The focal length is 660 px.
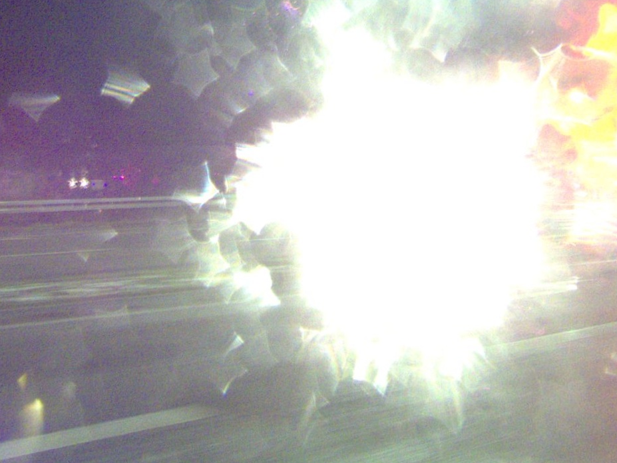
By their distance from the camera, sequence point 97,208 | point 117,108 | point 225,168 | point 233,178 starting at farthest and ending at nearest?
point 225,168 → point 233,178 → point 117,108 → point 97,208

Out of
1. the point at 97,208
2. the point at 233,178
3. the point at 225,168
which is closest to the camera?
the point at 97,208

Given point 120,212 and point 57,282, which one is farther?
point 120,212

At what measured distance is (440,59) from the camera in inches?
479

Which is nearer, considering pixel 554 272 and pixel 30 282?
pixel 30 282

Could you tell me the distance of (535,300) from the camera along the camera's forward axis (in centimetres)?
818

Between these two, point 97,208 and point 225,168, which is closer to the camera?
point 97,208

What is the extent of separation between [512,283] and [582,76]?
142 ft

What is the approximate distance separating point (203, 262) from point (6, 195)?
42.1 ft

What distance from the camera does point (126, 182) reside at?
881 inches

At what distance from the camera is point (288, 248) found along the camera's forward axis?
11.1m

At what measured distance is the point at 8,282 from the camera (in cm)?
744

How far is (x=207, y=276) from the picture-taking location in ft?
27.2

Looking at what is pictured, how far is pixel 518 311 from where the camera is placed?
25.7 feet

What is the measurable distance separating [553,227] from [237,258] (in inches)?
340

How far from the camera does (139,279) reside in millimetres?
7798

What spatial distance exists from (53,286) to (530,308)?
5399 millimetres

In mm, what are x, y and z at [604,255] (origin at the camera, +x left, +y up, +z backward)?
(-5076, -365, -12710)

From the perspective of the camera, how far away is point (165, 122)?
24.5 metres

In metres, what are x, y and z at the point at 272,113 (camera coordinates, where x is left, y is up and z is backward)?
(1.43, 4.37, -25.31)

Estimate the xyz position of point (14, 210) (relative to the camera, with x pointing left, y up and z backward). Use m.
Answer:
(9.09, 0.57, -19.17)

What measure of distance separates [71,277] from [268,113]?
60.0 feet

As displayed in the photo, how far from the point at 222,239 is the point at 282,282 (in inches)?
203
